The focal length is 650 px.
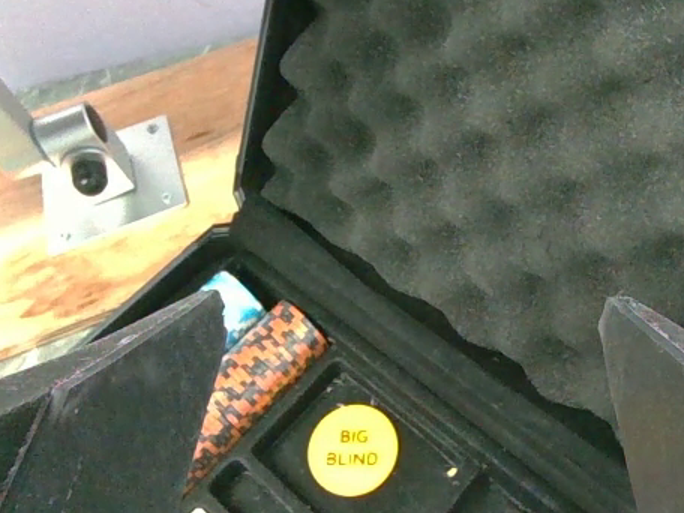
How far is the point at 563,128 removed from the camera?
0.272m

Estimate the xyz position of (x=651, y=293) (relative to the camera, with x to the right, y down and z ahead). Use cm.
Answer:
(13.2, 1.6, 26.2)

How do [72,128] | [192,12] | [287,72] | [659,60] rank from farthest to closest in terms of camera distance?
[192,12] > [72,128] > [287,72] > [659,60]

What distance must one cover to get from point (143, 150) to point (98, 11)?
0.147m

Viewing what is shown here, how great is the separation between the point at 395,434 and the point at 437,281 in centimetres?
8.9

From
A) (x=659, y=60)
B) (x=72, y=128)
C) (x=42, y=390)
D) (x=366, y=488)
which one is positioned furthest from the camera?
(x=72, y=128)

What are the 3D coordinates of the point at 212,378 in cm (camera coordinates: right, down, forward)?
(-2.8, 2.7, 15.0)

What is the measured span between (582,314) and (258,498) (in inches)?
7.74

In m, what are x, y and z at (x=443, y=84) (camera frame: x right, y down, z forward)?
(0.050, -0.084, 0.310)

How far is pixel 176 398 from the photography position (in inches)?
5.09

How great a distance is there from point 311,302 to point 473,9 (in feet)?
0.605

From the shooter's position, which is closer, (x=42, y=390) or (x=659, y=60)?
(x=42, y=390)

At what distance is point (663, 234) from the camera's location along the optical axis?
0.252 m

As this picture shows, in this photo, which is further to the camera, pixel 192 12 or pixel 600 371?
pixel 192 12

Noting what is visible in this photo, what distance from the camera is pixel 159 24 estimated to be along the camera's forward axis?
0.588m

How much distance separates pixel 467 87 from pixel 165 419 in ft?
0.743

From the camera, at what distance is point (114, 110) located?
0.553 m

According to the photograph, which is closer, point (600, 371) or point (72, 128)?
point (600, 371)

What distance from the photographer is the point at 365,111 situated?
0.348m

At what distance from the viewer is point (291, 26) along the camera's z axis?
0.360 meters

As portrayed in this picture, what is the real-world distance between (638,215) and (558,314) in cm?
6.3

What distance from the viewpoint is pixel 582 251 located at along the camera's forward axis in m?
0.279

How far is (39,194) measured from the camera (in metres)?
0.519
